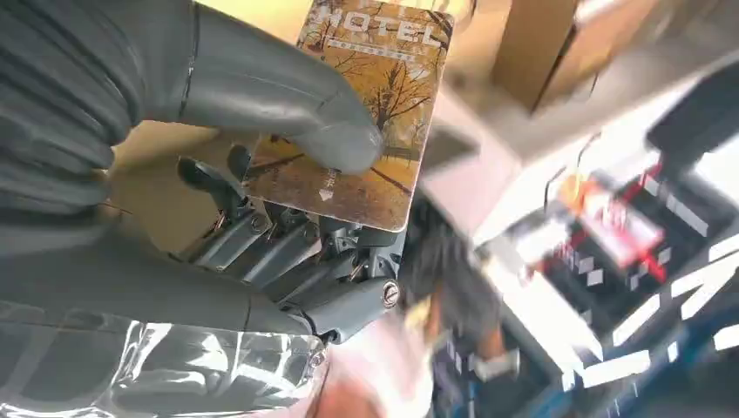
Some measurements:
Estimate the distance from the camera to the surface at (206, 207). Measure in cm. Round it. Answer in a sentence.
Seen from the camera, the surface at (206, 207) lies at a depth of 37 centimeters.

